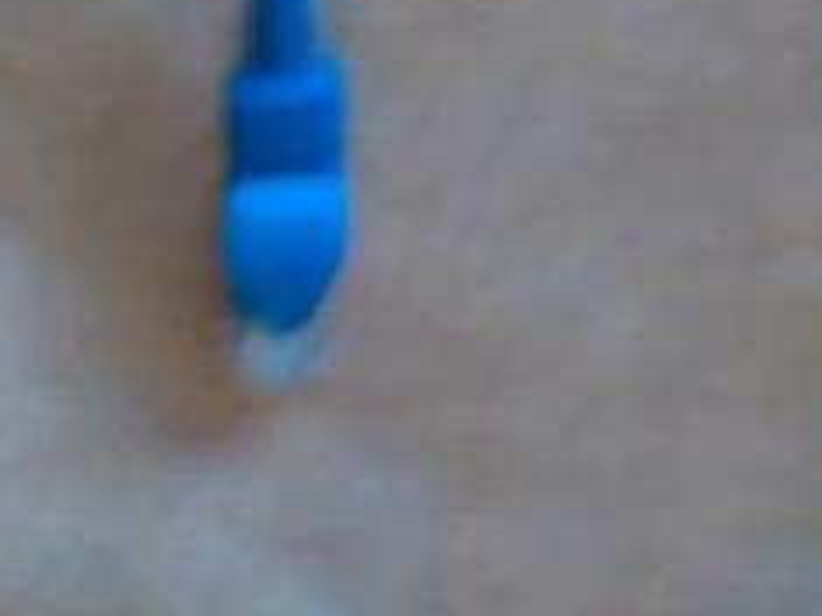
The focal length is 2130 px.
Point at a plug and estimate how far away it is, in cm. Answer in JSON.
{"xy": [288, 218], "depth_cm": 24.0}
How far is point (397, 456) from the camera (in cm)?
25.3
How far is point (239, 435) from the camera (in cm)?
24.9
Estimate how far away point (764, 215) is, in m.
0.25
